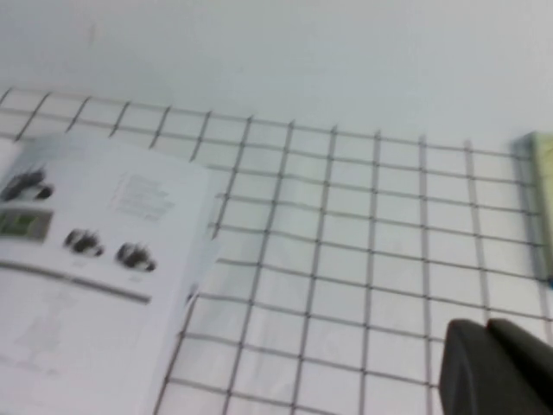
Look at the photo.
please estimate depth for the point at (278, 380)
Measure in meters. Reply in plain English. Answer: The point at (278, 380) sits 0.401 meters from the camera.
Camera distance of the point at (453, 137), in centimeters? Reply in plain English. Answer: The range from the camera to the point at (453, 137) is 59.1 centimeters.
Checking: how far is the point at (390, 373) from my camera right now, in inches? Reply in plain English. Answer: The point at (390, 373) is at a depth of 16.1 inches.
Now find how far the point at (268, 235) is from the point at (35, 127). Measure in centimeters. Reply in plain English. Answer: The straight-line distance between the point at (35, 127) and the point at (268, 235) is 30.3 centimeters.
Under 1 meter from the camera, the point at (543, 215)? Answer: Yes
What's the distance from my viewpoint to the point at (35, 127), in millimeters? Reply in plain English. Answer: Along the camera's viewing axis, the point at (35, 127) is 591 millimeters out.
